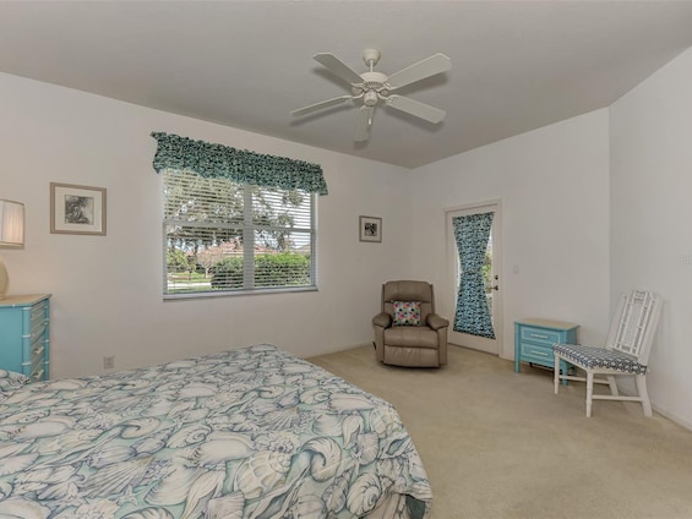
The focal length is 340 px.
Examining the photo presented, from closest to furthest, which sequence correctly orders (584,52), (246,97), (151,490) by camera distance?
(151,490) < (584,52) < (246,97)

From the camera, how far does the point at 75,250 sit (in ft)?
9.55

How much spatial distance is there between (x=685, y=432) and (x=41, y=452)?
3.77 m

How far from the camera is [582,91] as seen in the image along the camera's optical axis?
3110mm

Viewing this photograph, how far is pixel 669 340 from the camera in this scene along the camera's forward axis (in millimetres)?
2750

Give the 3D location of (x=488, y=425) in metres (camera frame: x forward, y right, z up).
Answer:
(2.60, 1.06, -1.25)

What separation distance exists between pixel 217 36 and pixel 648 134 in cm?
350

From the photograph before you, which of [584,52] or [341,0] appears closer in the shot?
[341,0]

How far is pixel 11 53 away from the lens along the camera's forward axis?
236 centimetres

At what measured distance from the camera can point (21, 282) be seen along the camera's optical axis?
8.79 feet

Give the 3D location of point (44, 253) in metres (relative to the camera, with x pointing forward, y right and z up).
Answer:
(2.78, -2.57, 0.05)

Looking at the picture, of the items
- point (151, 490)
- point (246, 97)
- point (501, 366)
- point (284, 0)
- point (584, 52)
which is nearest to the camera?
point (151, 490)

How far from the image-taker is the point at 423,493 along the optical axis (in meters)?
1.51

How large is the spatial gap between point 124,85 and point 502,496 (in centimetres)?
400

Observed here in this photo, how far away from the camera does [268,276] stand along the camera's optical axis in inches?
163

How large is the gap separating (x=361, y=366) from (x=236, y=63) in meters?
3.23

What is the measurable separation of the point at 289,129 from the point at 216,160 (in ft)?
2.91

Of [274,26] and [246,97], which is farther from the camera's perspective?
[246,97]

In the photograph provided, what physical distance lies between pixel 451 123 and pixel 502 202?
1304mm

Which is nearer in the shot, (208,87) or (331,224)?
(208,87)

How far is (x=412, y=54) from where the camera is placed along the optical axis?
8.03 feet

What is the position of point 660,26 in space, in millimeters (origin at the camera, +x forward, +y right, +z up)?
(2258, 2018, 1501)

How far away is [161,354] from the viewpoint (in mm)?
3340
